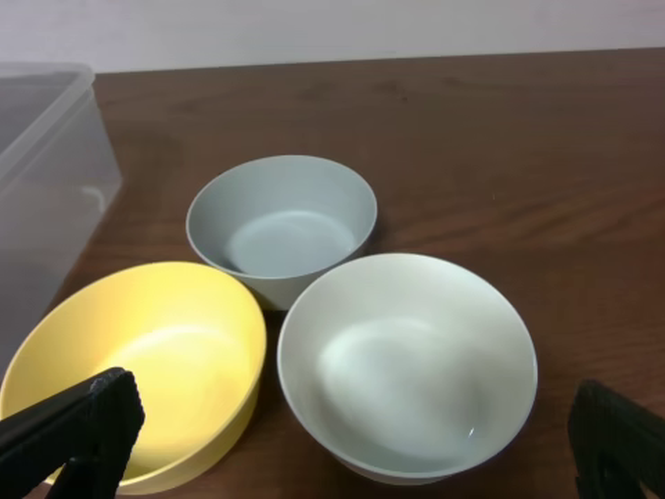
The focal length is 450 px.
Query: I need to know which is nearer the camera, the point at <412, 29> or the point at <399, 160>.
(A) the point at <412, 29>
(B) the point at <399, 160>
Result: B
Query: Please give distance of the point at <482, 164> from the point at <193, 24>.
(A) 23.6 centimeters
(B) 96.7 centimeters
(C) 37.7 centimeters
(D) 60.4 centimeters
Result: C
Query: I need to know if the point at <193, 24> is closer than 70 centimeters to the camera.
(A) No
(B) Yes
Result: B
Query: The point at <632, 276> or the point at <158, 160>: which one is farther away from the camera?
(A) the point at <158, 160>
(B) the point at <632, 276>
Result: A
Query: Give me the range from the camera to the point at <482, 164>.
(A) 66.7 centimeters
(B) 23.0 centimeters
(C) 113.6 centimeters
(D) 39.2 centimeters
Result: D
